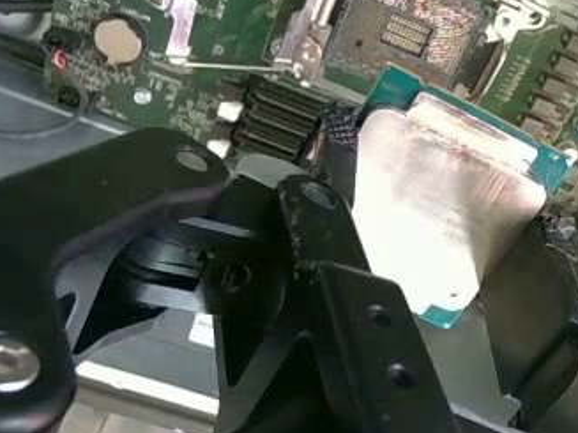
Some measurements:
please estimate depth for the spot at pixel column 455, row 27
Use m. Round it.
0.29
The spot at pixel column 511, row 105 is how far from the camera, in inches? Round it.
12
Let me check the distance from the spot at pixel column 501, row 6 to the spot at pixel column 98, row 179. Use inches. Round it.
9
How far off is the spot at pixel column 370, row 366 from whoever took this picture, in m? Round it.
0.08
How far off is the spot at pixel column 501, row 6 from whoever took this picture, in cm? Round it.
28
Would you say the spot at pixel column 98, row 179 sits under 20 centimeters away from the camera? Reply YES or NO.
YES
